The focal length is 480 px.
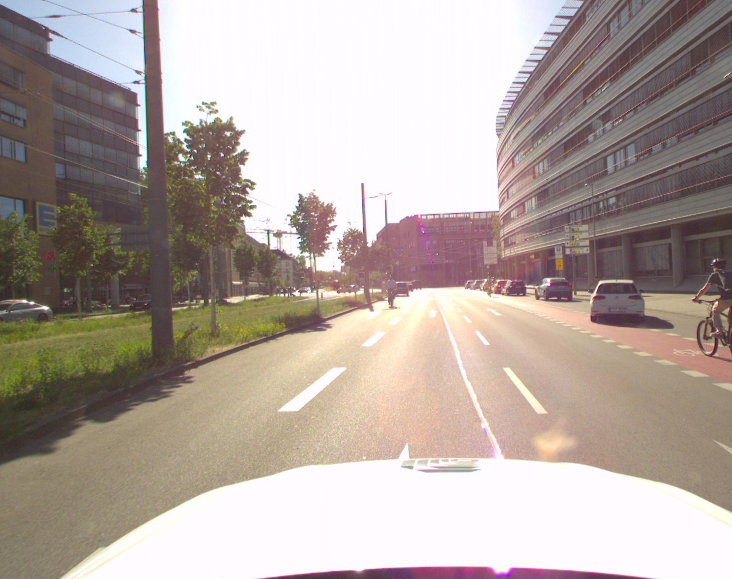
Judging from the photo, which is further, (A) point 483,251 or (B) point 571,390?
(A) point 483,251

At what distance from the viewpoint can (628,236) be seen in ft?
107

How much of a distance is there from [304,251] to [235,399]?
59.3 ft

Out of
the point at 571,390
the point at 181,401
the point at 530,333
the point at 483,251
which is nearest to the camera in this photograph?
the point at 571,390

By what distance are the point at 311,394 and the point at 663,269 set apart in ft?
103

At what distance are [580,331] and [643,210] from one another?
72.6ft

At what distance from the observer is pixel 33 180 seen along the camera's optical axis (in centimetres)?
4884

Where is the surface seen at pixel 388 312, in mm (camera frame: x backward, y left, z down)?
(-23827, -1267, 1097)

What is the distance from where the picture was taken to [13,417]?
580 centimetres

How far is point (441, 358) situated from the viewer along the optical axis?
9.48 m

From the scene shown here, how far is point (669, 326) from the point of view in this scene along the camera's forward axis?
1298cm

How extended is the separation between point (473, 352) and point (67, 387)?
7.01 metres

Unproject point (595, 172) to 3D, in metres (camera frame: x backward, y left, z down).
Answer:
(-36.49, -18.85, -9.43)

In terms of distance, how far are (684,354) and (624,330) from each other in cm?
407

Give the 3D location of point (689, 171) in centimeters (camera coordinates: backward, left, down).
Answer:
(-2500, -1876, -671)

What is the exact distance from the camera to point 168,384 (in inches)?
320

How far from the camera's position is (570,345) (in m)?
10.2

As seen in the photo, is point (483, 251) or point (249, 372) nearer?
point (249, 372)

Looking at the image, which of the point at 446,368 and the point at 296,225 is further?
the point at 296,225

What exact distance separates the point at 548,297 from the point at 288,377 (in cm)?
2519

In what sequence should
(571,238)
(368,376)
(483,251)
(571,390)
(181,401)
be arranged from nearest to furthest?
(571,390) < (181,401) < (368,376) < (571,238) < (483,251)

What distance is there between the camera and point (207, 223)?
13825 mm

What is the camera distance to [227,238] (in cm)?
1383
